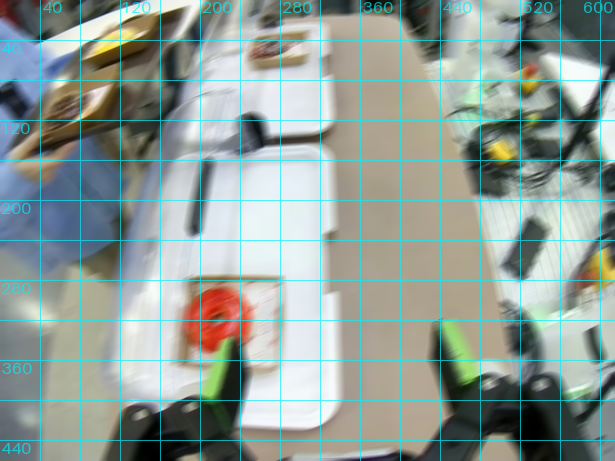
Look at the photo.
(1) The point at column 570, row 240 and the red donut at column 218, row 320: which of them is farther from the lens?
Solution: the point at column 570, row 240
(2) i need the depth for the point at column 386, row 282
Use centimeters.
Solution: 49.5 cm
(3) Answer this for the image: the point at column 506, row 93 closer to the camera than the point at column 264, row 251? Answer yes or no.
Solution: no
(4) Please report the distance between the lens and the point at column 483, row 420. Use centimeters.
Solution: 8.5 cm
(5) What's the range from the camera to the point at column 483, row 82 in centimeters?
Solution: 83.3 cm
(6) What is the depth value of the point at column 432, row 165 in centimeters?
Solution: 59.5 cm
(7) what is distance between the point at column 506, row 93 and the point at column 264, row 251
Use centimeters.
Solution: 86.3 cm
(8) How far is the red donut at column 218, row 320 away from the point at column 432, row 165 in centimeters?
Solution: 44.6 cm
